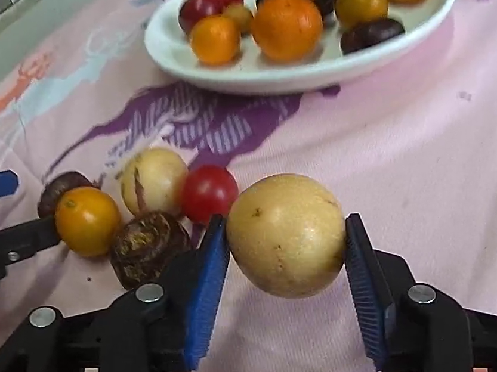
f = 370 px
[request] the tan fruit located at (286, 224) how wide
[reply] I'd put it at 3.6 cm.
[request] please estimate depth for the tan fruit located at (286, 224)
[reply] The camera is 10.4 cm from the tan fruit located at (286, 224).
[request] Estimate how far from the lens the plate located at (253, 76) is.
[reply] Close to 19.9 cm.
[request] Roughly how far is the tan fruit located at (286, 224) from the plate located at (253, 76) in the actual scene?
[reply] I'd say 11.2 cm.
